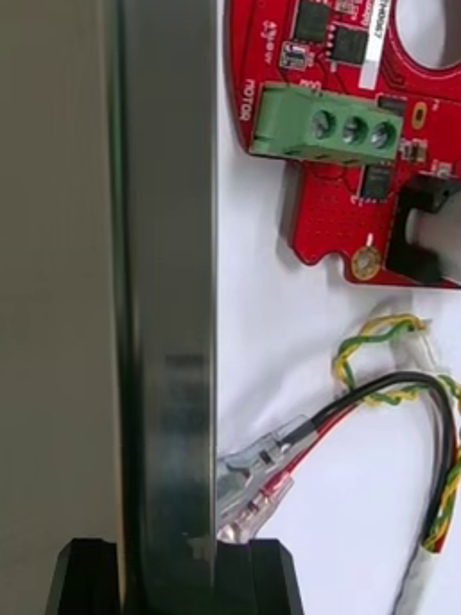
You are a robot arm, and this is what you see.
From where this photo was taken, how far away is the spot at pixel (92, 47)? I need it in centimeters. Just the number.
10.0
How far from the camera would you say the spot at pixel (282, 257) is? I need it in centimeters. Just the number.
13.6
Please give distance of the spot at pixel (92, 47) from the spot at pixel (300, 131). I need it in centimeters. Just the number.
3.5
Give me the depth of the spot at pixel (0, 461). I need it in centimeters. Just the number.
11.4
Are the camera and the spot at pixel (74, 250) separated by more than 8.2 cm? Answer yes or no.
Yes.
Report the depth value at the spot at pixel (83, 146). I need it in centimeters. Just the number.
10.4
